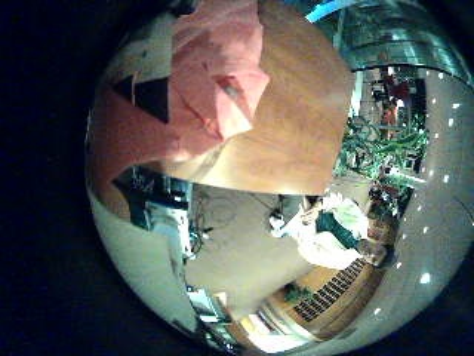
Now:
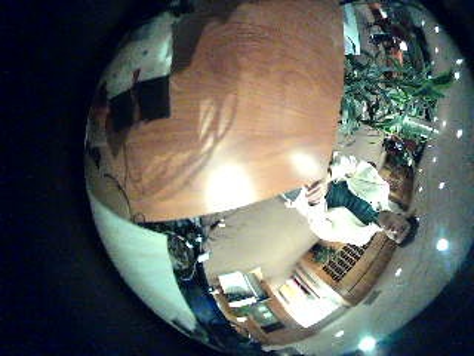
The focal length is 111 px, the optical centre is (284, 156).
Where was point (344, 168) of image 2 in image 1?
[332, 203]
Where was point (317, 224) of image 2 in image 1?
[305, 246]
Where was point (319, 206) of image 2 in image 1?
[310, 227]
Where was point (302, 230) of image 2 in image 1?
[278, 266]
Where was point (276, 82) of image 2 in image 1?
[315, 140]
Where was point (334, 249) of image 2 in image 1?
[308, 291]
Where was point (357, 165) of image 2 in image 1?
[343, 201]
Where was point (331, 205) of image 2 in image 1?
[319, 229]
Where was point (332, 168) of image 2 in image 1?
[323, 198]
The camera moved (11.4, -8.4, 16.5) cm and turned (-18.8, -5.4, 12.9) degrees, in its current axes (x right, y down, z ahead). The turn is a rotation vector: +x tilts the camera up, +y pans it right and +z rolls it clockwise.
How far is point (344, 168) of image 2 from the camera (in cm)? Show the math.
In image 1: (332, 203)
Lens distortion: too large to triangulate
Depth ≈ 61.3 cm
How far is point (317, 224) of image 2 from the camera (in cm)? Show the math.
In image 1: (305, 246)
Lens distortion: too large to triangulate
Depth ≈ 56.8 cm
